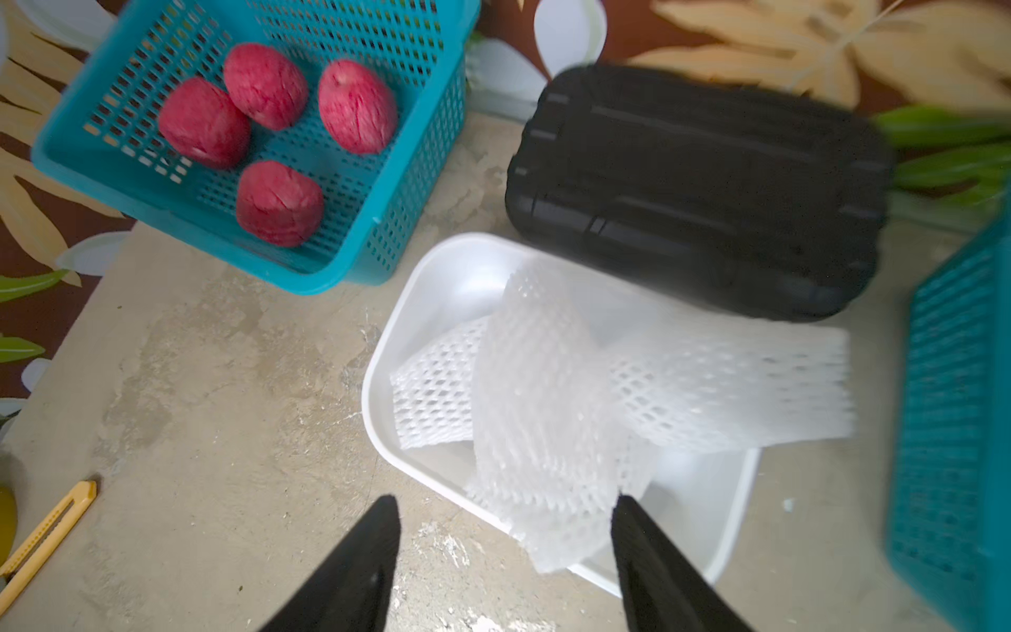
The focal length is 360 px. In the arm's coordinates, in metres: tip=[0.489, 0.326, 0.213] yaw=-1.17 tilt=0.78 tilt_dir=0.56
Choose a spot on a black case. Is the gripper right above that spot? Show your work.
Black case: at (695, 180)
Spot straight below the gripper: (543, 465)
Offset right in the picture ≈ 0.113 m
Offset up in the picture ≈ 0.177 m
Picture right, in the arm's axes = (cos(yaw), sin(yaw)) = (cos(-1.17), sin(-1.17)) = (0.390, -0.921)
Picture up, in the arm's axes = (-sin(yaw), cos(yaw)) = (0.921, 0.390)
Move = offset right * picture right + offset up * picture up = 0.113 * (0.390, -0.921) + 0.177 * (0.921, 0.390) = (0.207, -0.035) m
New position = tip + move = (0.489, 0.326) + (0.207, -0.035) = (0.696, 0.291) m
Length of the move = sqrt(0.207^2 + (-0.035)^2) = 0.210 m
Lined up (within 0.02 m)? 0.210 >= 0.02, so no
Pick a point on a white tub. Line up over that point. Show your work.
White tub: at (437, 262)
Spot straight below the gripper: (543, 465)
Offset right in the picture ≈ -0.073 m
Offset up in the picture ≈ 0.137 m
Picture right, in the arm's axes = (cos(yaw), sin(yaw)) = (cos(-1.17), sin(-1.17)) = (0.390, -0.921)
Picture up, in the arm's axes = (-sin(yaw), cos(yaw)) = (0.921, 0.390)
Move = offset right * picture right + offset up * picture up = -0.073 * (0.390, -0.921) + 0.137 * (0.921, 0.390) = (0.098, 0.121) m
New position = tip + move = (0.489, 0.326) + (0.098, 0.121) = (0.587, 0.447) m
Length of the move = sqrt(0.098^2 + 0.121^2) = 0.156 m
Lined up before the move (within 0.02 m)? 0.156 >= 0.02, so no
